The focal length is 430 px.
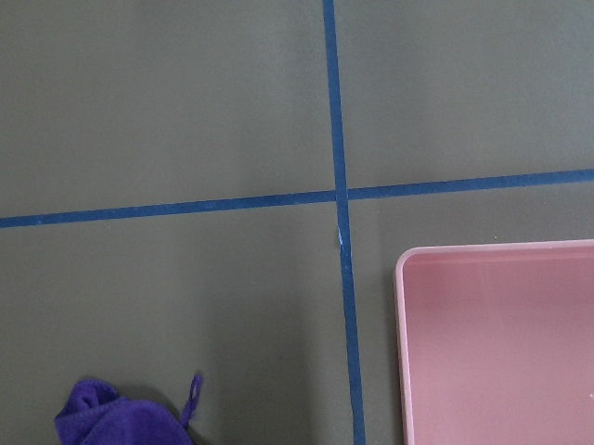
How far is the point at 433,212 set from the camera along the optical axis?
0.373 m

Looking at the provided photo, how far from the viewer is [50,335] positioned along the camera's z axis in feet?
1.313

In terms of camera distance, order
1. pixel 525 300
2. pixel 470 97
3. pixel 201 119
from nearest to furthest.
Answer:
pixel 525 300 < pixel 470 97 < pixel 201 119

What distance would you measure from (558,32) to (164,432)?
48.8cm

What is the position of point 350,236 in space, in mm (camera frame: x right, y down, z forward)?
(46, 14, 379)

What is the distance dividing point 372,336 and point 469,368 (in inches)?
3.23

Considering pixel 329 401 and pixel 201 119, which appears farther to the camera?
pixel 201 119

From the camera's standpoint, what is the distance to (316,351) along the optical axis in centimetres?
37.3

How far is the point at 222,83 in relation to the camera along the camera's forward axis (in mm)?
404

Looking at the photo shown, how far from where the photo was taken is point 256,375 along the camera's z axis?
376 millimetres

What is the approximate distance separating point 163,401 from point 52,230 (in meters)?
0.193

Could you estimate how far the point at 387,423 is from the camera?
361mm

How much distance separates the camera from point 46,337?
1.313 feet

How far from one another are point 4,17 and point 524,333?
0.579 meters

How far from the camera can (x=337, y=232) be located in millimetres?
380

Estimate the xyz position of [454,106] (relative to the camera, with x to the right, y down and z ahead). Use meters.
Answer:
(0.138, -0.102, 0.379)

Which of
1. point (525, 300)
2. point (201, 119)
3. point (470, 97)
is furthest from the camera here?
point (201, 119)

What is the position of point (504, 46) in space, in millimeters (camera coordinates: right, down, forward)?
(183, -155, 379)

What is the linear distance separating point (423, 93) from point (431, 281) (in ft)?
0.547

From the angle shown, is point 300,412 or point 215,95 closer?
point 300,412

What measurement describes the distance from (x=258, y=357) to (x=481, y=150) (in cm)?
26.6

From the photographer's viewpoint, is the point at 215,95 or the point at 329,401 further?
the point at 215,95

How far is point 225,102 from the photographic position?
40.2 centimetres
